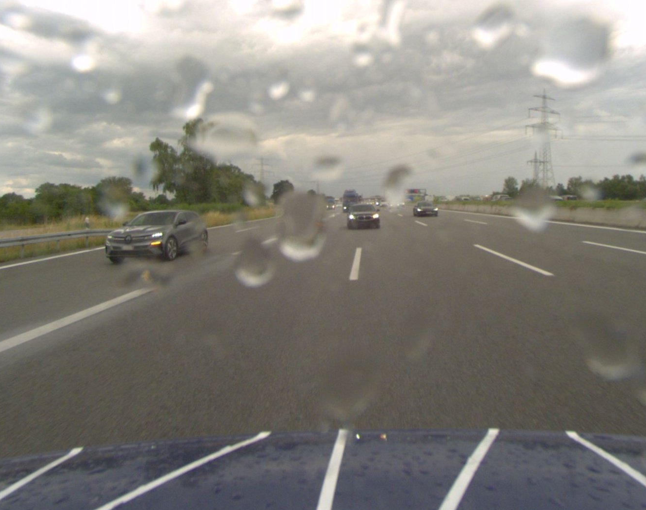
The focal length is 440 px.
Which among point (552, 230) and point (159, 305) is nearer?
point (159, 305)

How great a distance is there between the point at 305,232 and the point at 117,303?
54.7 feet

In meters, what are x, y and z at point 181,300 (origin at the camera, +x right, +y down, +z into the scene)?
(-2.55, 0.78, 8.39)

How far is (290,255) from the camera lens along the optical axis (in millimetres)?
14231

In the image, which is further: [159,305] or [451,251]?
[451,251]

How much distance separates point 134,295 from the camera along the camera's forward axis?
29.2 feet

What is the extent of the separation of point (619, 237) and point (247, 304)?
14.2 meters

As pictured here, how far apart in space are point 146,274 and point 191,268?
3.81 ft

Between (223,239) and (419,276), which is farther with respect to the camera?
(223,239)

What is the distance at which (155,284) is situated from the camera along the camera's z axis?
10.1 metres

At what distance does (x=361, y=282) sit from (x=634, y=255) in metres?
7.62

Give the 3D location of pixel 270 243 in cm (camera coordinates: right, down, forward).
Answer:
(-213, -55, 1876)

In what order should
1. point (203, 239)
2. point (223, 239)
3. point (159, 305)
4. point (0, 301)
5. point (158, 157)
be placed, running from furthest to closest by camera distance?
point (158, 157), point (223, 239), point (203, 239), point (0, 301), point (159, 305)

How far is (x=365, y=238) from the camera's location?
19.1 meters

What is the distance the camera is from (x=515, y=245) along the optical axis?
46.8ft

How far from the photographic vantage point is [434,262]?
11.6m

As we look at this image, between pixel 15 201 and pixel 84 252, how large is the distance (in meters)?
46.9

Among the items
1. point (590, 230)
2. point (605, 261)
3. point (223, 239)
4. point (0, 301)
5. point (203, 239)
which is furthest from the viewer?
point (223, 239)

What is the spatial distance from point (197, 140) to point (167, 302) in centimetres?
7537

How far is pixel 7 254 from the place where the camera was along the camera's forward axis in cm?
1901

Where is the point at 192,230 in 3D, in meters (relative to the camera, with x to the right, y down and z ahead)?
(-4.23, -0.84, 14.81)

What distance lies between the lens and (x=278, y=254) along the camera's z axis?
1467cm

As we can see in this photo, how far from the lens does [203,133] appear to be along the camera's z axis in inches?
3017
